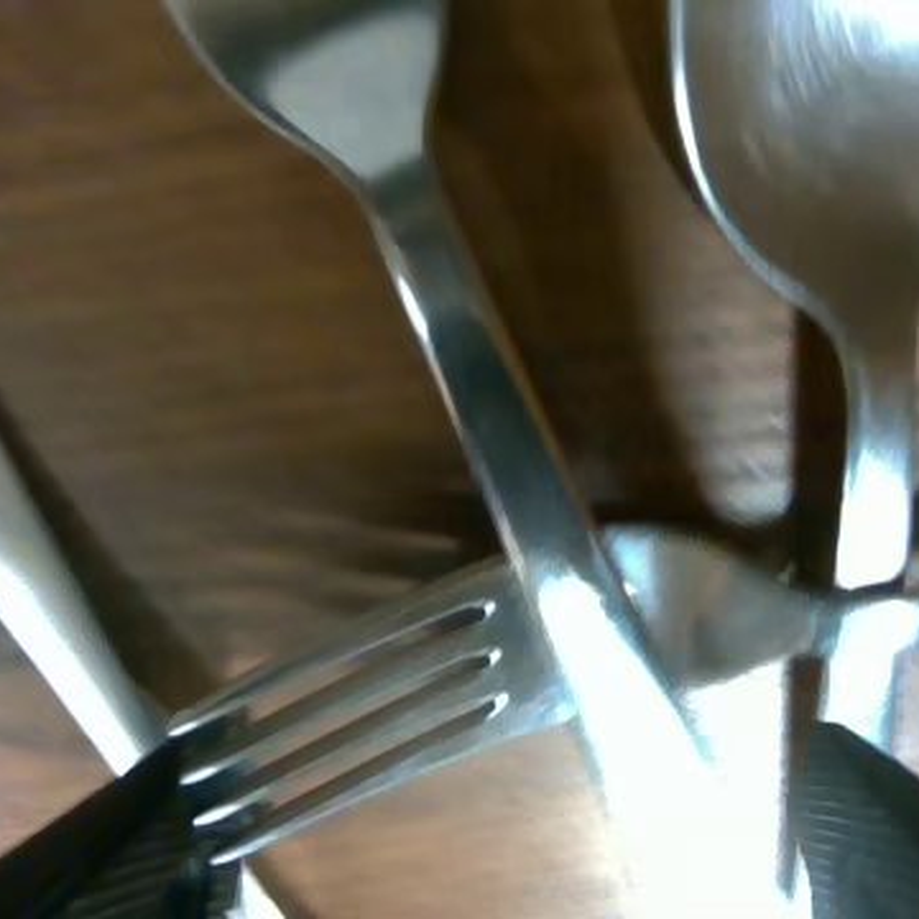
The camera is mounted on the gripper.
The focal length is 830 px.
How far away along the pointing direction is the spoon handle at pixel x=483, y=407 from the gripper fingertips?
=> ~0.9 cm
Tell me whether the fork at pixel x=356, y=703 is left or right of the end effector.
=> left
